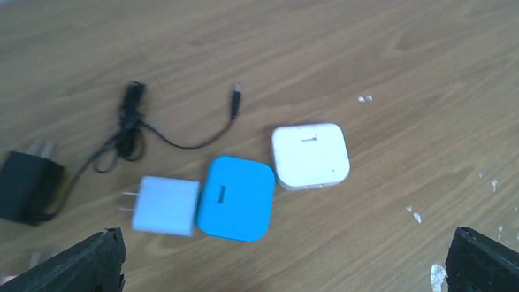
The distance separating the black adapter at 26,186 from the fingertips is 24.1 cm.
